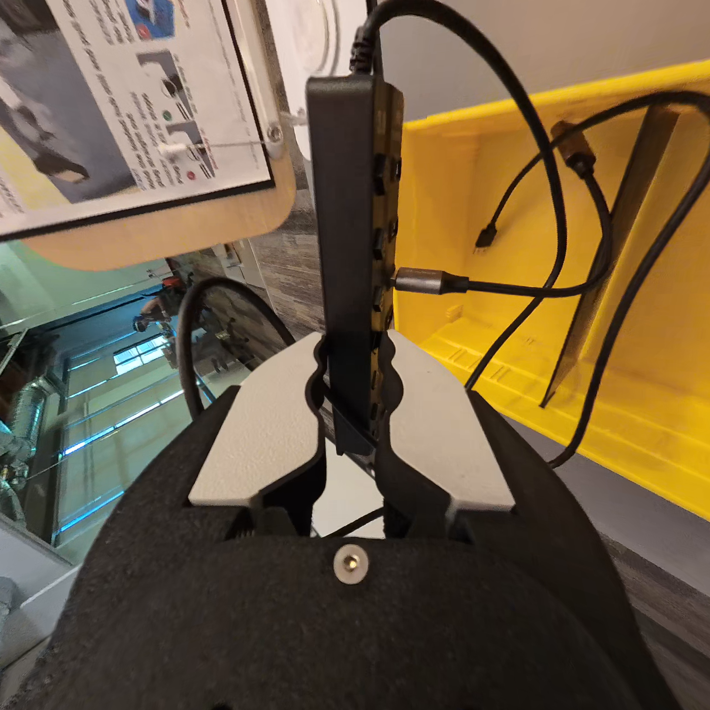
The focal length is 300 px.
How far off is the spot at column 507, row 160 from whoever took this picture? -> 256 millimetres.
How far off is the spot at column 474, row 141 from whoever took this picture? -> 263 millimetres.
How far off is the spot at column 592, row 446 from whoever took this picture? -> 218 millimetres.
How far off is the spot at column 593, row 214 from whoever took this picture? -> 228 millimetres.
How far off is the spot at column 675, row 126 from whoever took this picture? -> 181 millimetres.
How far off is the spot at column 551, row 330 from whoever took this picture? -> 291 millimetres.
